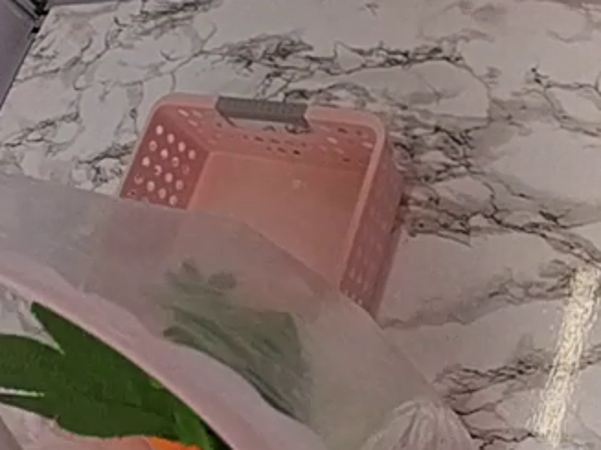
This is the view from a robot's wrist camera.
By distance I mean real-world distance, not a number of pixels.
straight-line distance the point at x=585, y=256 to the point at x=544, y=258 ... 0.029 meters
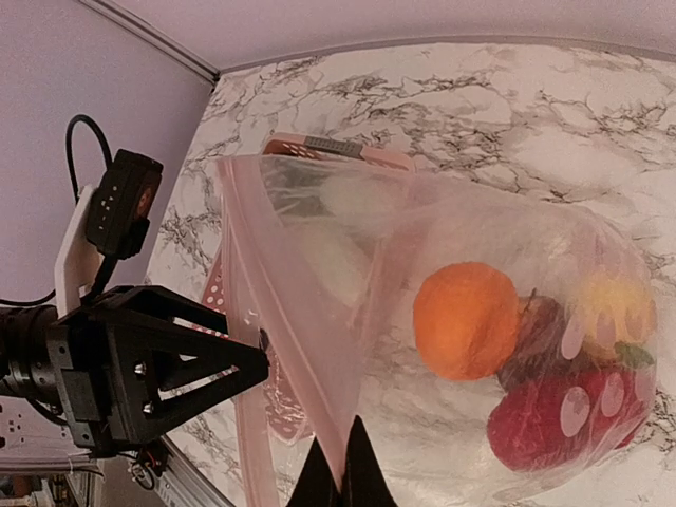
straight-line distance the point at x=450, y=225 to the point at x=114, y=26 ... 0.754 meters
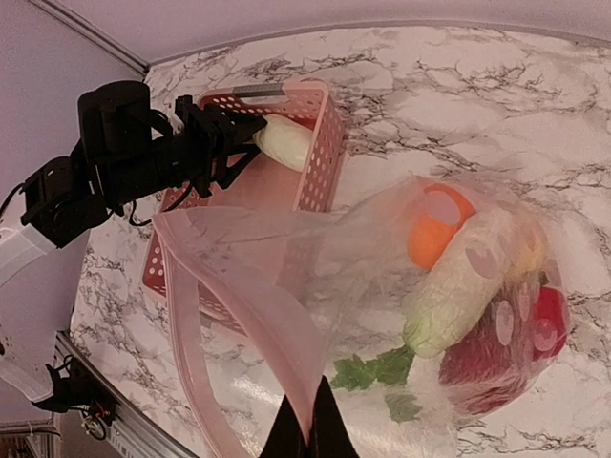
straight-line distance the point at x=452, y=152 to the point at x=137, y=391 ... 0.610 meters
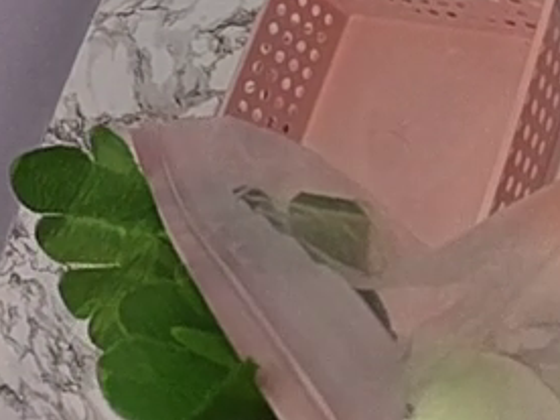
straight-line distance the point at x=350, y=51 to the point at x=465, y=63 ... 0.100 meters
